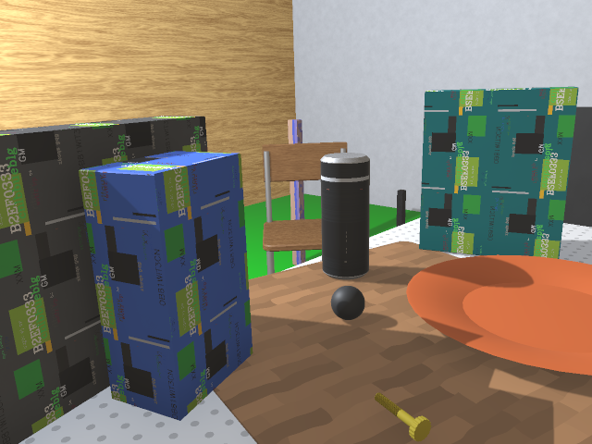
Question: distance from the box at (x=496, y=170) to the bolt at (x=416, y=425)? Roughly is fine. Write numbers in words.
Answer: Thirty-seven centimetres.

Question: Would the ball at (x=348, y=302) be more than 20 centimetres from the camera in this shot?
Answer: Yes.

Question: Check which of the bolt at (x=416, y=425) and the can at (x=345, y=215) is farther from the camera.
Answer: The can.

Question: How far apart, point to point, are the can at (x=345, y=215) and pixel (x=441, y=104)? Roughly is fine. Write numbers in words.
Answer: Nineteen centimetres.

